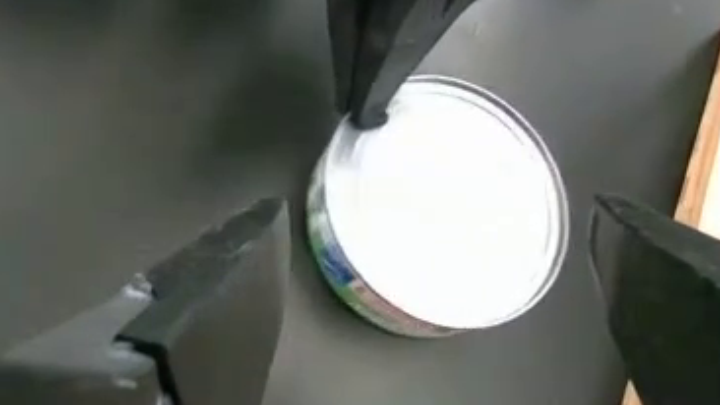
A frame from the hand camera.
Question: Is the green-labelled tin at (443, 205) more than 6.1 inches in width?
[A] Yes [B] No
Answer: B

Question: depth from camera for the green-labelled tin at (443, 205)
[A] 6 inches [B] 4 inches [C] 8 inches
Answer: C

